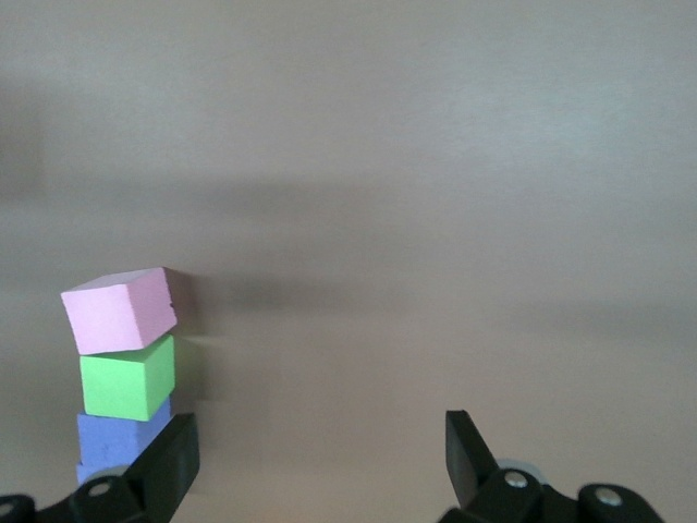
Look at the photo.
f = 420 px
The side offset from the fingertips to the green block at (126, 386) works out to 189 millimetres to the left.
Aiming the tool tip at the purple block at (112, 441) without moving forward requires 212 millimetres to the left and 134 millimetres down.
The left/right gap between the gripper fingers and the pink block at (122, 311) measures 183 millimetres to the left.
Along the gripper's pointing direction, the purple block at (112, 441) lies ahead of the fingertips by 217 millimetres.
In the gripper's forward direction, the gap from the tips to the pink block at (122, 311) measures 197 millimetres.
Looking down the gripper's axis, the fingertips are behind the green block at (126, 386) by 207 millimetres.
